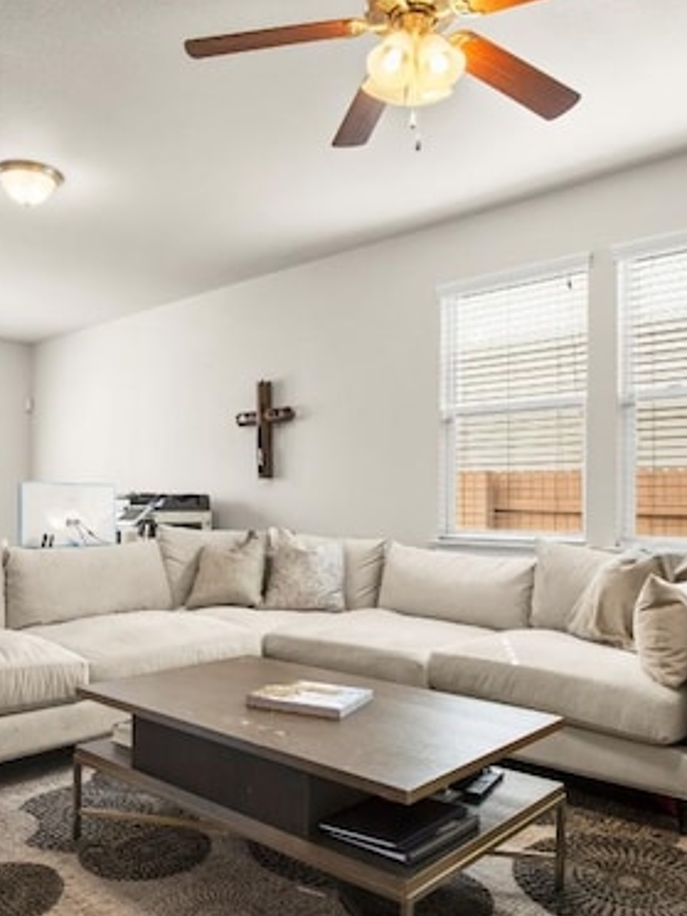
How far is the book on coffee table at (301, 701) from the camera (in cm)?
226.0
